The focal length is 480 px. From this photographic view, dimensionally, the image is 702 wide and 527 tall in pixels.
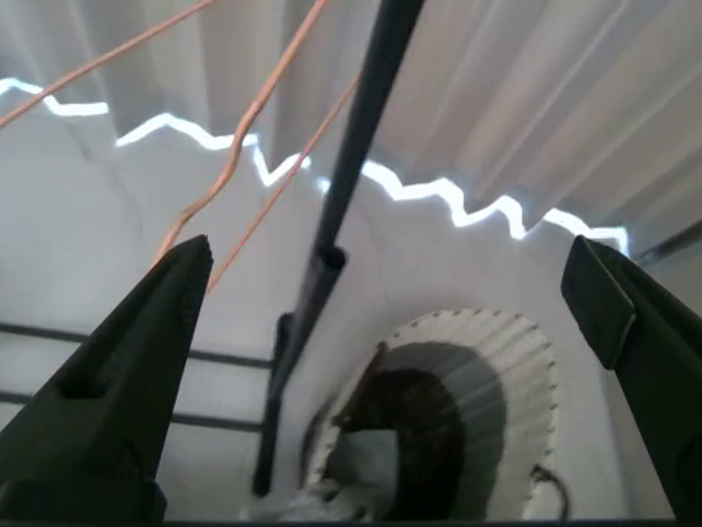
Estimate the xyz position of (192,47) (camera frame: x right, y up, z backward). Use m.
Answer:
(-0.355, 0.484, -1.055)

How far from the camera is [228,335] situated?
44.63 inches

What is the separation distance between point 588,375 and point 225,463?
97.8 cm

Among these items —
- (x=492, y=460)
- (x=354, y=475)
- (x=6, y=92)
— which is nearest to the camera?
(x=492, y=460)

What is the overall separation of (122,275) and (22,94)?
0.601 m

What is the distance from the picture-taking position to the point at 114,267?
44.96 inches

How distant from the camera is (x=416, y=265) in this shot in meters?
1.325

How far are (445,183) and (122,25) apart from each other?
2.975 ft

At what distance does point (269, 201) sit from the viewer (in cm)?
130.1

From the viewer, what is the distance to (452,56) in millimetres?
999

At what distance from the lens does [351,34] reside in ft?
3.140

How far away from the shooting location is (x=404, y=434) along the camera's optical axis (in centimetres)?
110.0

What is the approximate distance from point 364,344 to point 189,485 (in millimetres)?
502

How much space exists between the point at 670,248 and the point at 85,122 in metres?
1.639

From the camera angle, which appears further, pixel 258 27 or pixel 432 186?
pixel 432 186

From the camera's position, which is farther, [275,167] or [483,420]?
[275,167]

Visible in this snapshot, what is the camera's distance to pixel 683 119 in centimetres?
104.9

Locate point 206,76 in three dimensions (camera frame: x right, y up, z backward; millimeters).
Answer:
(-342, 443, -1121)

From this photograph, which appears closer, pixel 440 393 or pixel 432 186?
pixel 440 393

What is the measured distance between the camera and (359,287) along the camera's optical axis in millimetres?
1261

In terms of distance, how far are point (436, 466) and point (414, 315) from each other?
0.383 metres

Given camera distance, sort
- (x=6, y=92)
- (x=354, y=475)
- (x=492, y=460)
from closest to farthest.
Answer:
(x=492, y=460)
(x=354, y=475)
(x=6, y=92)

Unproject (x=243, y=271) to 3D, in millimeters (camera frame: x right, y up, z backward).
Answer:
(-273, -20, -1207)
